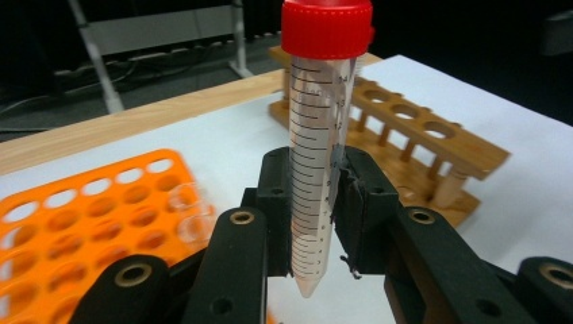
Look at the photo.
Operator: Distance from camera: which is greater, the surface at column 408, row 170 or the surface at column 46, row 68? Answer in JSON.
Robot: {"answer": "surface at column 46, row 68"}
Operator: Check whether the red cap @ column 327, row 30 lies at a greater depth than the surface at column 404, row 119. Answer in JSON.
Robot: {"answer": false}
Operator: How far do you reckon the surface at column 46, row 68 is from the red cap @ column 327, row 30? Answer in millimetres. Answer in JSON.
Robot: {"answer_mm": 1640}
Operator: Is the surface at column 435, row 85 out past 900 mm from the camera? Answer in JSON.
Robot: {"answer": false}
Operator: Say the depth of the surface at column 276, row 66. Answer in millimetres. Answer in JSON.
Robot: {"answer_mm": 1976}
